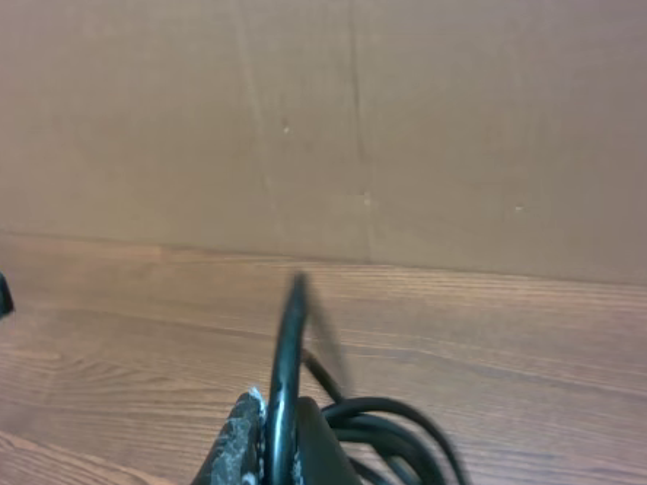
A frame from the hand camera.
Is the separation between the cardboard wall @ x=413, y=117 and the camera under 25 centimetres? no
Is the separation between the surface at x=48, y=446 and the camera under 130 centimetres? yes
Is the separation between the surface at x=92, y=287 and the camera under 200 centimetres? yes
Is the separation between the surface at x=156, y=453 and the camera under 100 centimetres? yes
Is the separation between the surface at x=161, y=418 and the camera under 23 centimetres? no
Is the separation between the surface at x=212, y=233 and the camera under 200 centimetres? yes
